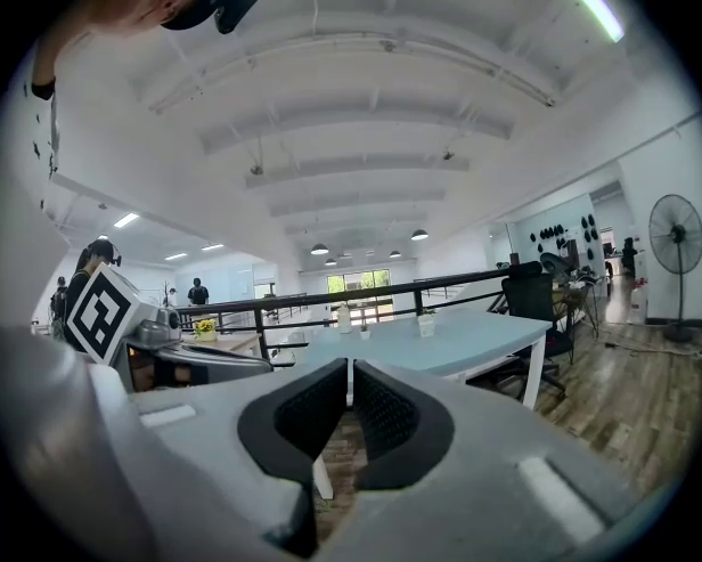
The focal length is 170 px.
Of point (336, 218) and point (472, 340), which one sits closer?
point (472, 340)

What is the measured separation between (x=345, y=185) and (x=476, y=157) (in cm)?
337.6

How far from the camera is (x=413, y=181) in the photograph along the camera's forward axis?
405.0cm

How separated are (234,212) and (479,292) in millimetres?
5462

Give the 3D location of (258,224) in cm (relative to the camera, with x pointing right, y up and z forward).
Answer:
(-259.5, 157.4, 432.0)

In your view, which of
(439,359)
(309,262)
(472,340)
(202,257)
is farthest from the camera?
(309,262)

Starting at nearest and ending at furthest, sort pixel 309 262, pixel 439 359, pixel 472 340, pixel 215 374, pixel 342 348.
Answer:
pixel 215 374
pixel 439 359
pixel 472 340
pixel 342 348
pixel 309 262

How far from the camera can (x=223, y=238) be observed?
3.145 m

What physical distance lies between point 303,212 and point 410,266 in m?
4.891

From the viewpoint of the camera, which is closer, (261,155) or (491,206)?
(261,155)

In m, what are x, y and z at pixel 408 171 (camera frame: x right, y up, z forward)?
(1.409, 2.671, 3.642)

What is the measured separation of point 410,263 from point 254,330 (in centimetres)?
686.7

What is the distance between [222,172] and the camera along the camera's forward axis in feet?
8.684

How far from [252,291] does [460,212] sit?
6.892 metres

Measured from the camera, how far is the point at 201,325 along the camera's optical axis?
1.071 meters

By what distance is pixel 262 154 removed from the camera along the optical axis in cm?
258.7

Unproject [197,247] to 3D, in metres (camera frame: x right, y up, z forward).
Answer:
(-5.214, 1.077, 4.652)

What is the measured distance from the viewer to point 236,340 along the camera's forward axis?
3.696ft

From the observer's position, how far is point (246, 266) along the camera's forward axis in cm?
523.4

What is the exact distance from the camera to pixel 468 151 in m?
2.828

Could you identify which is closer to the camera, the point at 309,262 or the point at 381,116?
the point at 381,116

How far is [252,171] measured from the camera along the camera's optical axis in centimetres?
204.6

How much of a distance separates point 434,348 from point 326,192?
14.859 ft
